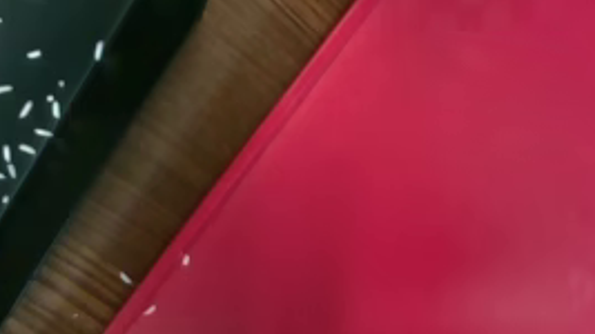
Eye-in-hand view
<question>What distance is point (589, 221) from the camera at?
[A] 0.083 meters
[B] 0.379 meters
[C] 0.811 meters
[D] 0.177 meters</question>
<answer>B</answer>
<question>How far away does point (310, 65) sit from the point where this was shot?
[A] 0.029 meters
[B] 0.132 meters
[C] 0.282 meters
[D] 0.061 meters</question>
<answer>C</answer>
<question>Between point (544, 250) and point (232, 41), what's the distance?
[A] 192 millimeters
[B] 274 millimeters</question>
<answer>A</answer>
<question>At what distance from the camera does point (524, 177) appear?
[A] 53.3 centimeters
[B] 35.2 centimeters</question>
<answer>B</answer>
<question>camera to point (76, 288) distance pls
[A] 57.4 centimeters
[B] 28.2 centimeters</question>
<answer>B</answer>
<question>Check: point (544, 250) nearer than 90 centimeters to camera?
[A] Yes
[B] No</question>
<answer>A</answer>
